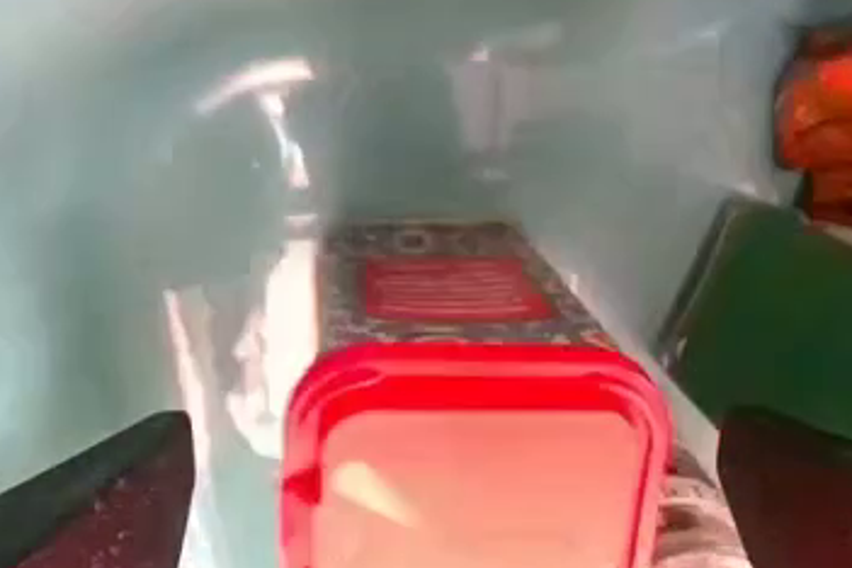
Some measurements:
Prompt: Relative to the gripper, how far over to the left or right is the red lid @ <464, 530> (cm)? Just the number. Use signs: + is right.
Response: -0.3

